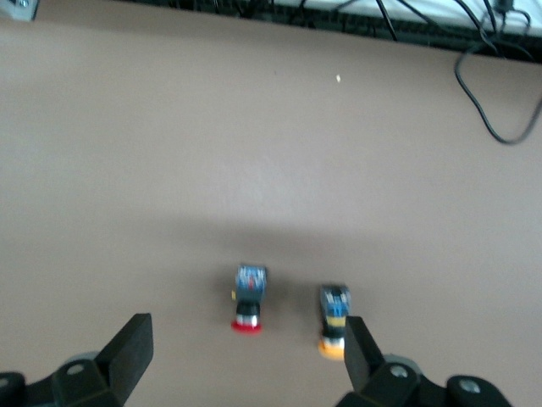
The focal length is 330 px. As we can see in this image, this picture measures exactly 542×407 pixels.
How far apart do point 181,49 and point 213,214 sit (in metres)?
0.215

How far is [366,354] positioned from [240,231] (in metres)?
0.310

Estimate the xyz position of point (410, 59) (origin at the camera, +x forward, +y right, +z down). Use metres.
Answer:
(0.415, 0.175, -0.185)

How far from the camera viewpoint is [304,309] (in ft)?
1.365

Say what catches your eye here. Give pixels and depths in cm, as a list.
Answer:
- button (249,307): 39.1 cm

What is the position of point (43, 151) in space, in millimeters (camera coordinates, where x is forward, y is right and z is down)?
(418, -296, -69)

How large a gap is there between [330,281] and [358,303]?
4.6 cm

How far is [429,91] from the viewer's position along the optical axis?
0.415m

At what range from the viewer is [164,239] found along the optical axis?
0.417 meters

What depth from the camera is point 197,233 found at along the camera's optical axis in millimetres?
417

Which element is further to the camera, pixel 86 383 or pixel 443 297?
pixel 443 297

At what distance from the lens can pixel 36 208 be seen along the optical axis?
0.418 meters

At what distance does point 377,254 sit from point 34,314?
446mm

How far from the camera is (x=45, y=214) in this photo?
0.418 m

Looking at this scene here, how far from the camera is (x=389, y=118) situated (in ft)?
1.362

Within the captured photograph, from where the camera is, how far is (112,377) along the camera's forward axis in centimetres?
11.3
